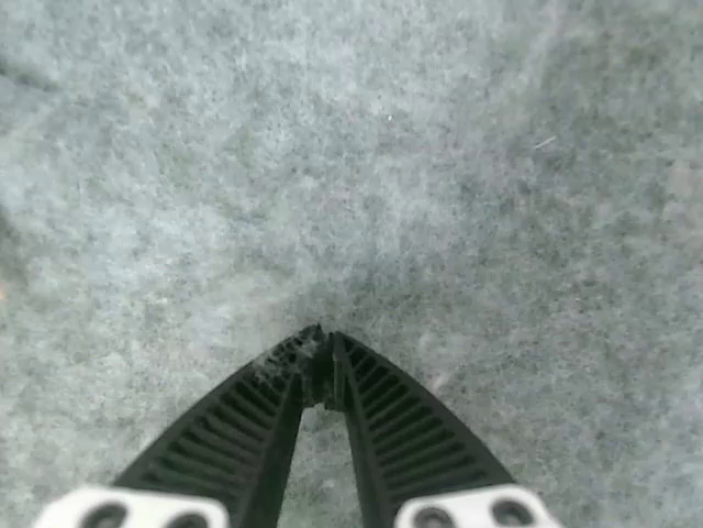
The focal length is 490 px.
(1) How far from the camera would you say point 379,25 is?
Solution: 115 mm
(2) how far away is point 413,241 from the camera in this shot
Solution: 118 mm
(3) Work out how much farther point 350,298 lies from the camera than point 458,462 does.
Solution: 34 mm
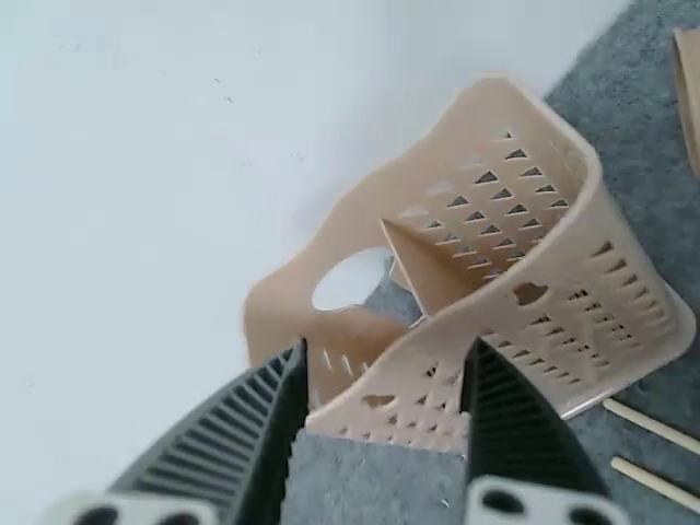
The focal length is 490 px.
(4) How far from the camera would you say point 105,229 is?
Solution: 288 mm
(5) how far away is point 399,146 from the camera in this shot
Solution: 340 mm
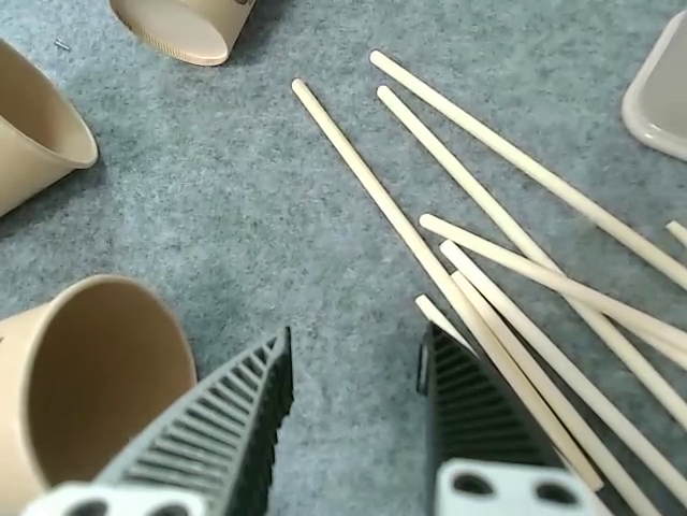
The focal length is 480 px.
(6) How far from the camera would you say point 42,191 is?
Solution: 236 mm
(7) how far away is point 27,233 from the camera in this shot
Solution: 229 mm
